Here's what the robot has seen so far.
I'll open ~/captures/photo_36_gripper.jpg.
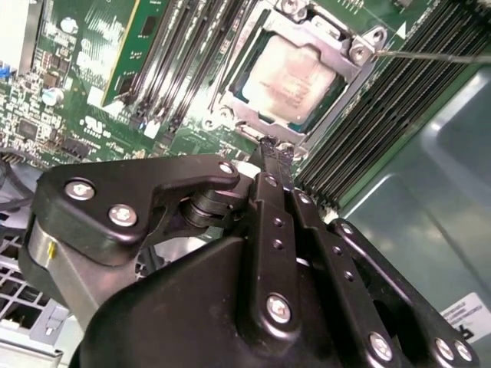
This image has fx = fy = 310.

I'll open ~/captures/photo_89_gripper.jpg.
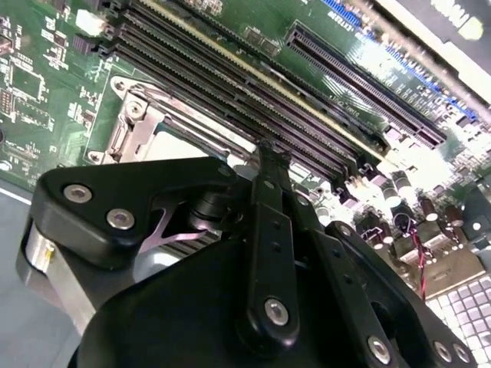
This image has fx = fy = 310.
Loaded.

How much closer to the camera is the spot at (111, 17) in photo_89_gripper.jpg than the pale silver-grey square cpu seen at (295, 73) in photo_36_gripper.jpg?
0.045 m

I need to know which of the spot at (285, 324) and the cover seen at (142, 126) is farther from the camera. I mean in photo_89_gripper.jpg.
The cover seen at (142, 126)

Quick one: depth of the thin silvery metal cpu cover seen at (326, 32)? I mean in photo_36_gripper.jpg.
Approximately 0.160 m

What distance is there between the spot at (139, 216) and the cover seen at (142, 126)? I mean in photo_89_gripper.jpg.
Approximately 0.098 m

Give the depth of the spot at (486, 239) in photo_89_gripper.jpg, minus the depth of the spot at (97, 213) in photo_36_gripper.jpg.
0.093 m

